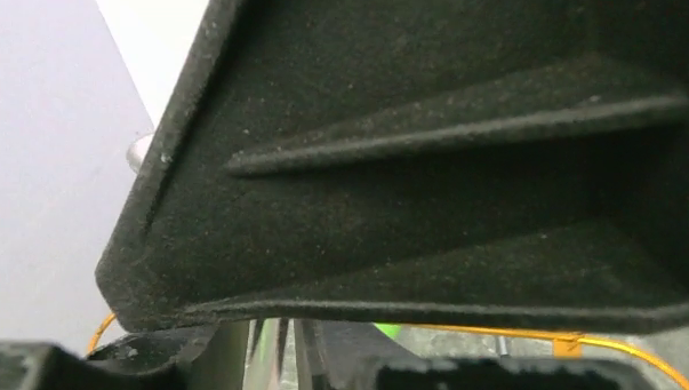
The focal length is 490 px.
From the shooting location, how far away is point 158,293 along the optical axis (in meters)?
0.073

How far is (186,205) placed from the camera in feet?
0.219

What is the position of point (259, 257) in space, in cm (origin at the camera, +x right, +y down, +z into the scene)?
(-1.2, 0.9, 6.8)

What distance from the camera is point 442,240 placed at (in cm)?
6.4

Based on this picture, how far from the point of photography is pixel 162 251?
7.0cm

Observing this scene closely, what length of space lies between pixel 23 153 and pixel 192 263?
54.6 cm

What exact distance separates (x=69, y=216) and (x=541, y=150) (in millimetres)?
620

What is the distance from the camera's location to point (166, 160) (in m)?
0.063

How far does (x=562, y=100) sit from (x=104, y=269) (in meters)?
0.066

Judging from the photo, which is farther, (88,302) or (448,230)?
(88,302)

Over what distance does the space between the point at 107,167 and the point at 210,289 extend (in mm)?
625

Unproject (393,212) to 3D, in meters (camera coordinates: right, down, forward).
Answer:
(0.006, 0.002, 0.063)

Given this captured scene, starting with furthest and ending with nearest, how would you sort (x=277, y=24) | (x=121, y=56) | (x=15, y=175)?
(x=121, y=56) → (x=15, y=175) → (x=277, y=24)

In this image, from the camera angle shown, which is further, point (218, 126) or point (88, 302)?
point (88, 302)

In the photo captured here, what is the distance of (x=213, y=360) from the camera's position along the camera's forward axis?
70mm

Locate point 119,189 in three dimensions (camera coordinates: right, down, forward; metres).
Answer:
(-0.307, -0.008, 0.643)

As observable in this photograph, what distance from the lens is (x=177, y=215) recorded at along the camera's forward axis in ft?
0.221

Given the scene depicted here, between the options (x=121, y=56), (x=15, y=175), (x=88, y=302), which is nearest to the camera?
(x=15, y=175)

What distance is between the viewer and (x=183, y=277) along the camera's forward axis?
72mm

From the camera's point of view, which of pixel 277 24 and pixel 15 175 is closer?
pixel 277 24

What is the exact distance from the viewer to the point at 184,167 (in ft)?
0.211

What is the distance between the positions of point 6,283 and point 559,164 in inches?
22.98
